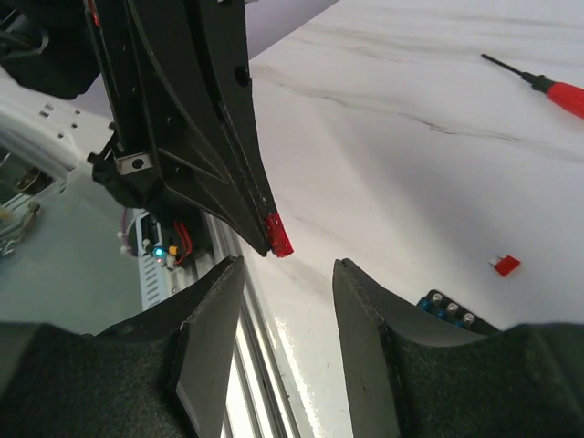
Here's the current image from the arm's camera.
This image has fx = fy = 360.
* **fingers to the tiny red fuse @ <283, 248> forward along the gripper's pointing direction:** 0.009 m
